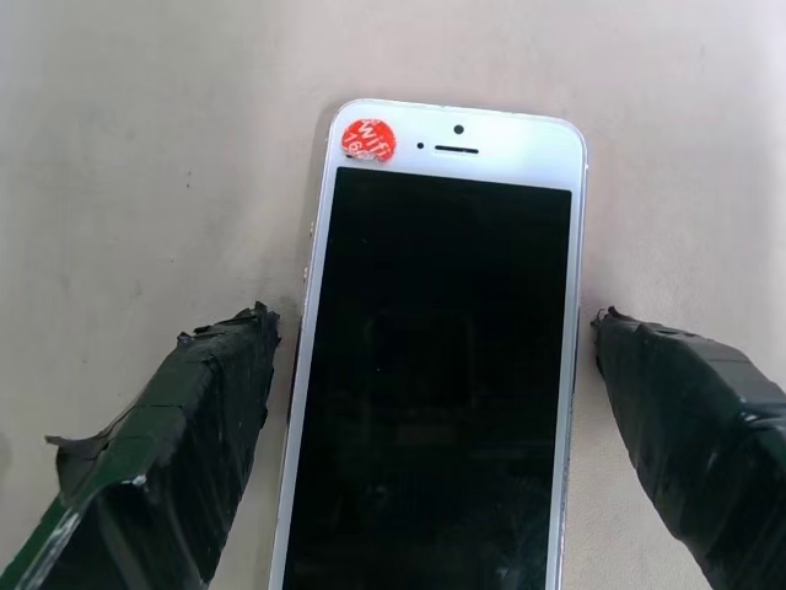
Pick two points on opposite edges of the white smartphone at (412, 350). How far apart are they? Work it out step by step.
Physical size ≈ 5.6 cm
Endpoints: (300, 343), (575, 361)
Size in pixels = √((575 − 300)² + (361 − 343)²) = 276 px
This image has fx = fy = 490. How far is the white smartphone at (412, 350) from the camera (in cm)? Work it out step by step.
Depth = focal length × physical size ÷ size in pixels = 490 × 5.6 ÷ 276 = 9.9 cm
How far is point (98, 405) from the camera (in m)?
0.10
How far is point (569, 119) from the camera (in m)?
0.11
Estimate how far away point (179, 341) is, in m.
0.08
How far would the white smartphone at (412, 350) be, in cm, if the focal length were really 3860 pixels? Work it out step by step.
Depth = focal length × physical size ÷ size in pixels = 3860 × 5.6 ÷ 276 = 78.3 cm
